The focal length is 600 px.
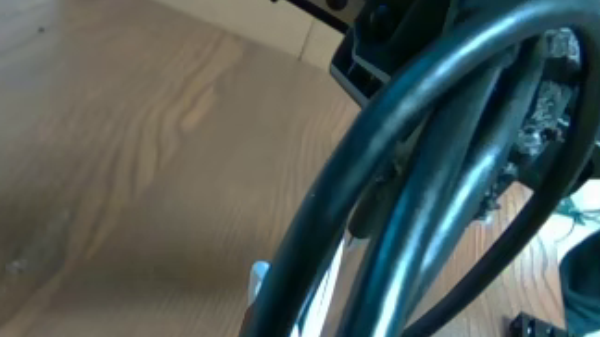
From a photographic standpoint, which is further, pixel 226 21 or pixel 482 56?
pixel 226 21

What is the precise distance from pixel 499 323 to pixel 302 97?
385 millimetres

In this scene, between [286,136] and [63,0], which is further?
[63,0]

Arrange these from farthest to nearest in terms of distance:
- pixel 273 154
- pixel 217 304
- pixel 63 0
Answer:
pixel 63 0 > pixel 273 154 > pixel 217 304

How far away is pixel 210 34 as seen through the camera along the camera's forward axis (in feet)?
2.922

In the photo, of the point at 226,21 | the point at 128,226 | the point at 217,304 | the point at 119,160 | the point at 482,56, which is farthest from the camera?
the point at 226,21

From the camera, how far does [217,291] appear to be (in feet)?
1.730

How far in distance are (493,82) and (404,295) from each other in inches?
1.23

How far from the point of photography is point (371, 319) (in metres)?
0.069

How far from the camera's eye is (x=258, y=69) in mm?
854

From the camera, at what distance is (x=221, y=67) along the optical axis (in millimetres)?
825

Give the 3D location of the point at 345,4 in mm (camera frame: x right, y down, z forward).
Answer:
(12, -45, 167)

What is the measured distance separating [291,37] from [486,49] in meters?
0.838

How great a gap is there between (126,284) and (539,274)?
460mm

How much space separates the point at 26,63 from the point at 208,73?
230 mm

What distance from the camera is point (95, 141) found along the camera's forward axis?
62.6 centimetres

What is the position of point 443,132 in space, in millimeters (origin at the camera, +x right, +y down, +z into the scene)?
(18, -4, 77)

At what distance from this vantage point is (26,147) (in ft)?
1.918

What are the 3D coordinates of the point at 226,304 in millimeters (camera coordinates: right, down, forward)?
(-65, 119, 519)

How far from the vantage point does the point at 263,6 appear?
2.882 feet

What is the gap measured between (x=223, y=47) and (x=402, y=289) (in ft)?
2.722

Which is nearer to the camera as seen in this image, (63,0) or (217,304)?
(217,304)

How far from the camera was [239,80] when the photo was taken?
0.815m
